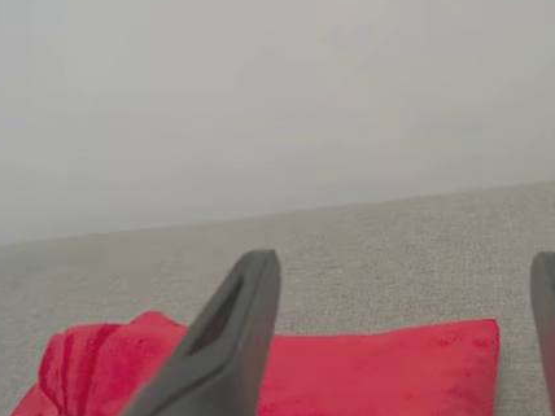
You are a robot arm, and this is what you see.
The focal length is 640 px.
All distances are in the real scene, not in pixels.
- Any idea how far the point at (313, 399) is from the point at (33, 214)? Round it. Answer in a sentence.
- The direct distance between the point at (313, 399) and the point at (33, 214) works out to 0.66 m.
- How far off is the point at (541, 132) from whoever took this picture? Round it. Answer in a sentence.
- From the lens, the point at (541, 132) is about 0.64 m away.
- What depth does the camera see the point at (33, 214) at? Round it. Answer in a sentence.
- Measured from the camera, the point at (33, 214) is 0.85 m away.
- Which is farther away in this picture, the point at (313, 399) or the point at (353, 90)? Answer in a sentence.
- Between the point at (313, 399) and the point at (353, 90), the one lying at greater depth is the point at (353, 90).
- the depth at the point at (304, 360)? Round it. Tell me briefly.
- The point at (304, 360) sits 0.30 m from the camera.
